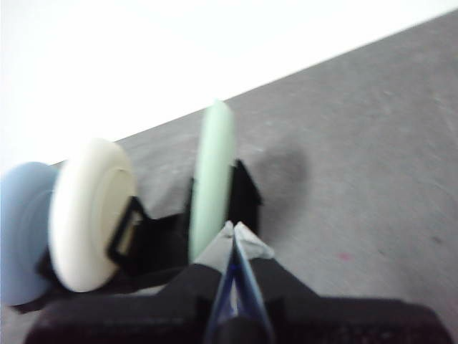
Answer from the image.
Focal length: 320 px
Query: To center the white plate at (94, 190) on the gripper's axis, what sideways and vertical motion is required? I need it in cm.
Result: left: 15.6 cm and down: 7.9 cm
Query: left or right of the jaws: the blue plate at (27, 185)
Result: left
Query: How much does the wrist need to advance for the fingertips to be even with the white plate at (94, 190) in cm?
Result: 21.6 cm
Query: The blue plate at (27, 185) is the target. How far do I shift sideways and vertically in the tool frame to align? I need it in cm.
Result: left: 27.7 cm and down: 10.3 cm
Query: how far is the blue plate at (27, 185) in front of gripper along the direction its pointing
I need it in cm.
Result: 28.3 cm
